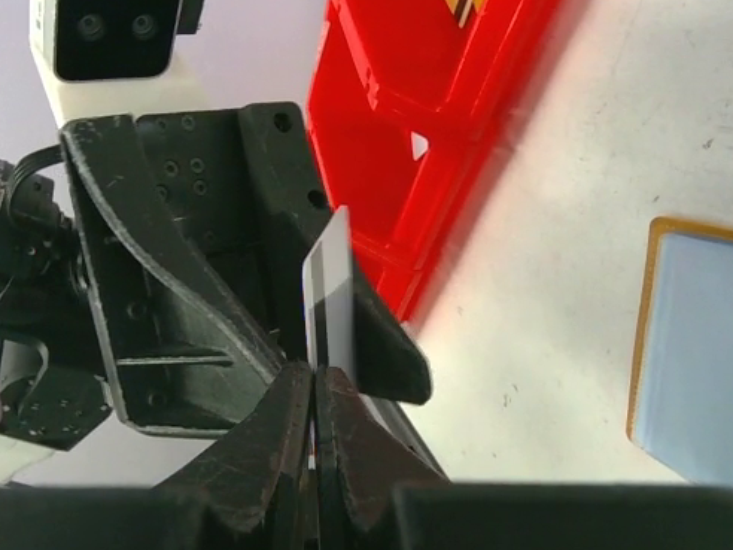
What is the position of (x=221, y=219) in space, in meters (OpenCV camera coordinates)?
(-0.052, -0.019, 0.227)

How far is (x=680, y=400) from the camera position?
270 millimetres

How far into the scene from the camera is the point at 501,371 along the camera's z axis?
0.426 metres

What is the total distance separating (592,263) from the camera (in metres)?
0.335

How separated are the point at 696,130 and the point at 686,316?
2.94 inches

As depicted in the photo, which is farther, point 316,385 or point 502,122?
point 502,122

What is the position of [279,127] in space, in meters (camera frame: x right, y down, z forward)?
(-0.032, -0.054, 0.237)

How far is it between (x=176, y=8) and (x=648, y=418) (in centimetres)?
25.1

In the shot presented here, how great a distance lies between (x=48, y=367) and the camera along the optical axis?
0.949 ft

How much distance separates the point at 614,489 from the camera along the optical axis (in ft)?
0.112

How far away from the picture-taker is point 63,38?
205mm

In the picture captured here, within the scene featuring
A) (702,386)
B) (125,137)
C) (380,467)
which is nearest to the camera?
(380,467)

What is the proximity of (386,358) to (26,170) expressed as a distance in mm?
179

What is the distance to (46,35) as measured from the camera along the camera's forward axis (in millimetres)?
207

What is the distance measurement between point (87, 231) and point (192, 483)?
143mm

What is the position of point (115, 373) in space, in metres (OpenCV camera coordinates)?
(-0.079, 0.031, 0.198)

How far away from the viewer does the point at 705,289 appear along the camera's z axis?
0.259 meters

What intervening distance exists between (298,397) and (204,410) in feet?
0.298

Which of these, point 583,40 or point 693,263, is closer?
point 693,263

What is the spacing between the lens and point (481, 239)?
445mm

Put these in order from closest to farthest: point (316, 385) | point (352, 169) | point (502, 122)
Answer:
point (316, 385)
point (502, 122)
point (352, 169)

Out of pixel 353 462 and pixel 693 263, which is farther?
pixel 693 263

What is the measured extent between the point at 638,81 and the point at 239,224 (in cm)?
19.2
